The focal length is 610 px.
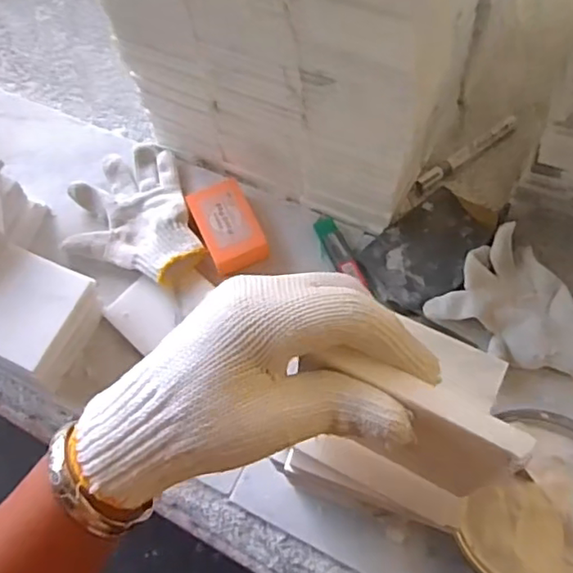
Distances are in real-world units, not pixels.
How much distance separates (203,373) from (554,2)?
78.7cm

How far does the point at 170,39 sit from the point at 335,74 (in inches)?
6.46

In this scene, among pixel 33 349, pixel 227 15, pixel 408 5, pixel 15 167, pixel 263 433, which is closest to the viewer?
pixel 263 433

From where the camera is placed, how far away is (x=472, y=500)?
0.502m

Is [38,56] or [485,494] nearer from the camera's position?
[485,494]

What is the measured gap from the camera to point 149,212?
2.222ft

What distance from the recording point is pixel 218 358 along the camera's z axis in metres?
0.236

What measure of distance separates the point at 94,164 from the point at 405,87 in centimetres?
42.8

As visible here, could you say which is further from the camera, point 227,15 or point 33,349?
point 33,349

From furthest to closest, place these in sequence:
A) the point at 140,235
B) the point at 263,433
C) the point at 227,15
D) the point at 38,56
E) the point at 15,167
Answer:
the point at 38,56, the point at 15,167, the point at 140,235, the point at 227,15, the point at 263,433

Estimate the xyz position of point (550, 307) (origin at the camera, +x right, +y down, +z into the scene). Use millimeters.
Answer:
(257, 20, 594)

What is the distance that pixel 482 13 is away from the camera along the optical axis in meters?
0.630

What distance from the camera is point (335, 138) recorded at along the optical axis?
22.38 inches

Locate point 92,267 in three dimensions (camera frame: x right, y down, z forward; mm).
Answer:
(-209, -21, 659)

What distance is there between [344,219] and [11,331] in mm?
361

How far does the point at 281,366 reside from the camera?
24.8 centimetres

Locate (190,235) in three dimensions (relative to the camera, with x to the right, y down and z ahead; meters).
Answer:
(-0.102, -0.054, 0.648)

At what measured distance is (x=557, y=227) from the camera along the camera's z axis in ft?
2.142

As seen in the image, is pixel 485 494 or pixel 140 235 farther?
pixel 140 235

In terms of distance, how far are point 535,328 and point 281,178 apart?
0.306 metres

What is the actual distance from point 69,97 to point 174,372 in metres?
0.660

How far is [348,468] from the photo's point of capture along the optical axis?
0.341 meters

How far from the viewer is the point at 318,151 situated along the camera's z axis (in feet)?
1.955
